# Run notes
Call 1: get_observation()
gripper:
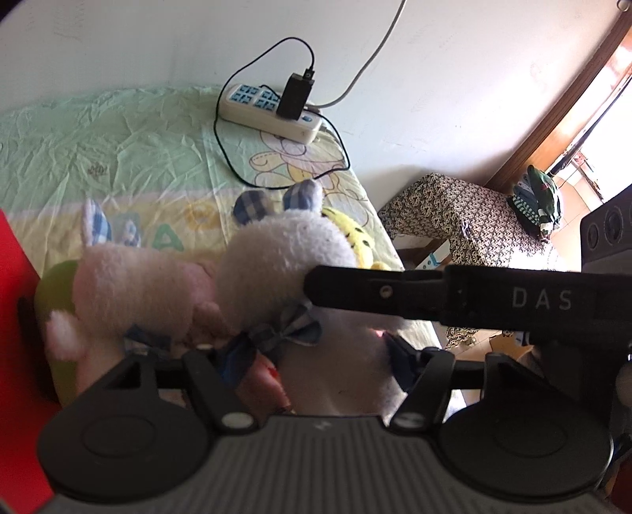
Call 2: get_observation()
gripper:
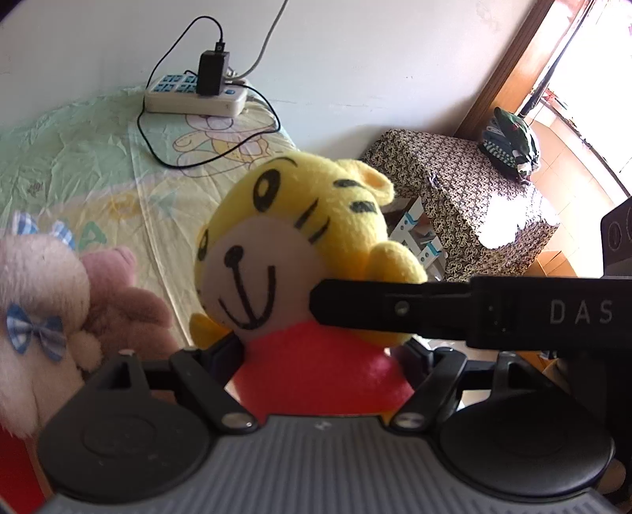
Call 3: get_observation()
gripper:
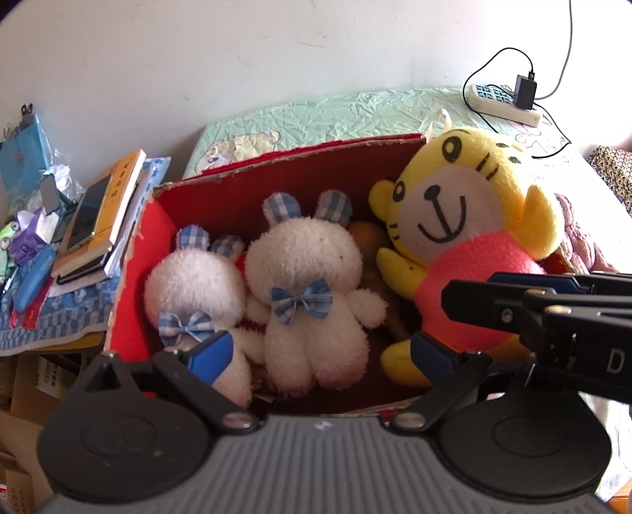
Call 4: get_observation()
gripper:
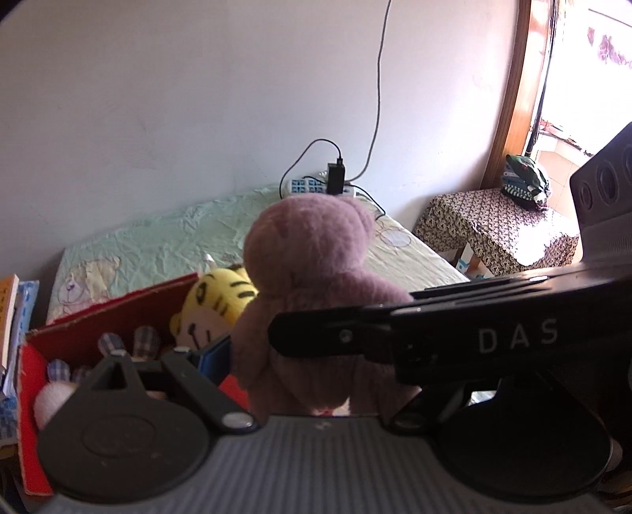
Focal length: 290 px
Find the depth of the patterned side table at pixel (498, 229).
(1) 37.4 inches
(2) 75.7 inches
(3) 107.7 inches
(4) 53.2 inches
(1) 37.4 inches
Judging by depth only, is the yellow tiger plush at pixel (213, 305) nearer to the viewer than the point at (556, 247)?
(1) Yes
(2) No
(1) Yes
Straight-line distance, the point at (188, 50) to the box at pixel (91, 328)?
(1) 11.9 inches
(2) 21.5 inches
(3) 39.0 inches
(2) 21.5 inches
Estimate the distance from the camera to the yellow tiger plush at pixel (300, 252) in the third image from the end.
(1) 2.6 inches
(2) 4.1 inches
(2) 4.1 inches
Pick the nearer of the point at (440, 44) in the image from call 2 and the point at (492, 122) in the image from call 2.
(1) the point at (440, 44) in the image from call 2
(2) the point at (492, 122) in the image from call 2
(1) the point at (440, 44) in the image from call 2
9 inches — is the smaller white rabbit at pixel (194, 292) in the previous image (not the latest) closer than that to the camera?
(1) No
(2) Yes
(2) Yes
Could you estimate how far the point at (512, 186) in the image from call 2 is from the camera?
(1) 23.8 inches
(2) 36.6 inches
(2) 36.6 inches
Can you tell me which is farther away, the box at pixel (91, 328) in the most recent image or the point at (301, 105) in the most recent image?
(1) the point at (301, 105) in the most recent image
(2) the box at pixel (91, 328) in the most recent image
(1) the point at (301, 105) in the most recent image
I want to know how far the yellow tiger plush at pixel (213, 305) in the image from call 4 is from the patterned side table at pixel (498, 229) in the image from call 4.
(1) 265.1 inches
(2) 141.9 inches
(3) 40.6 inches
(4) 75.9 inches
(3) 40.6 inches
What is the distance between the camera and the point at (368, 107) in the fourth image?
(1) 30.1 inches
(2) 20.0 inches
(1) 30.1 inches
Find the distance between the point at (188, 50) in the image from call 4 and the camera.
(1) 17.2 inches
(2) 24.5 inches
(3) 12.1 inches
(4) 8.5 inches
(1) 17.2 inches
